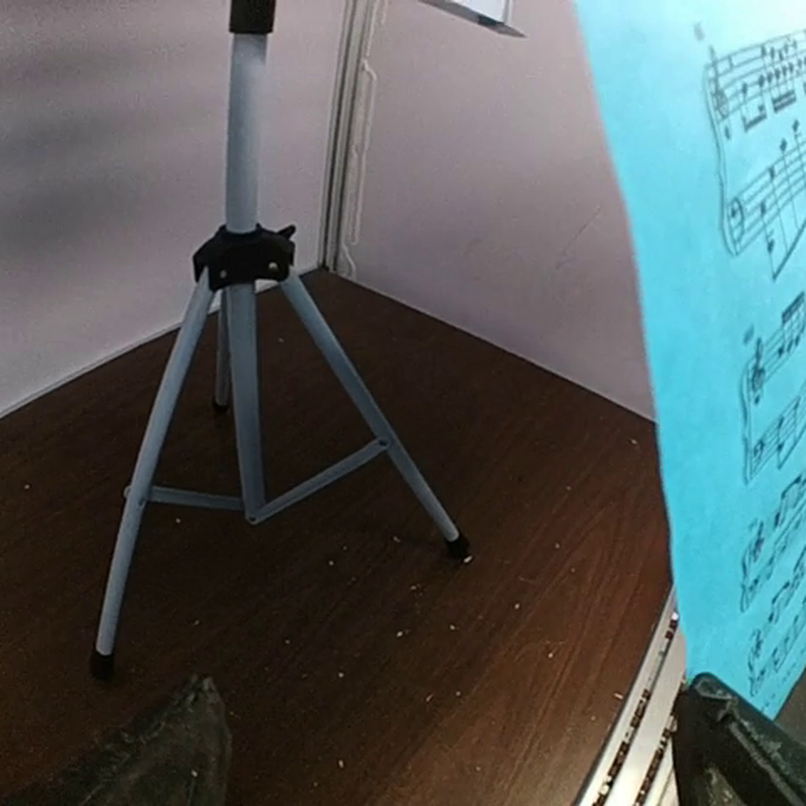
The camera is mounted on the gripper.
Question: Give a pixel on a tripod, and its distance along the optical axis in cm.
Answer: (249, 387), 37.9 cm

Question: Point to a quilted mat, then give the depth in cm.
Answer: I don't see a quilted mat.

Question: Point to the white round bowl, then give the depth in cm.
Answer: The camera can't see the white round bowl from here.

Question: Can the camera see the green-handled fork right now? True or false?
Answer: False.

